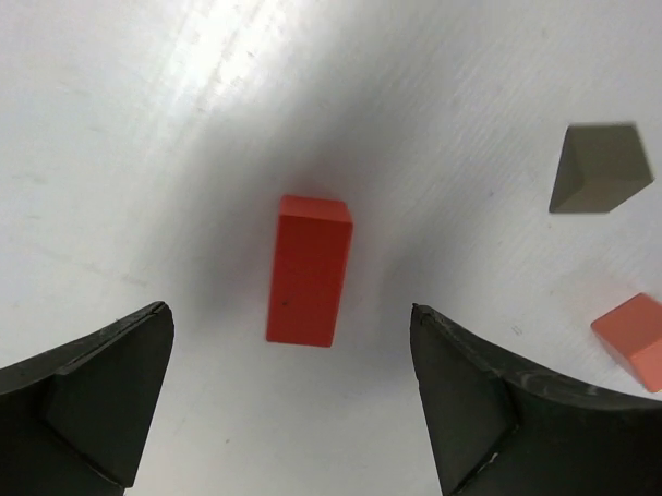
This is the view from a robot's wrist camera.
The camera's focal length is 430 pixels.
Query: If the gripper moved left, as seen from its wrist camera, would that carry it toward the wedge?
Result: No.
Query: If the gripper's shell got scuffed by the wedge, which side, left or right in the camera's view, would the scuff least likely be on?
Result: Left.
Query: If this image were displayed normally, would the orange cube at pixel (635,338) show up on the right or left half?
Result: Right.
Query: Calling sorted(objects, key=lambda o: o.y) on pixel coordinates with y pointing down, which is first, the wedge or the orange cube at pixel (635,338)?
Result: The wedge.
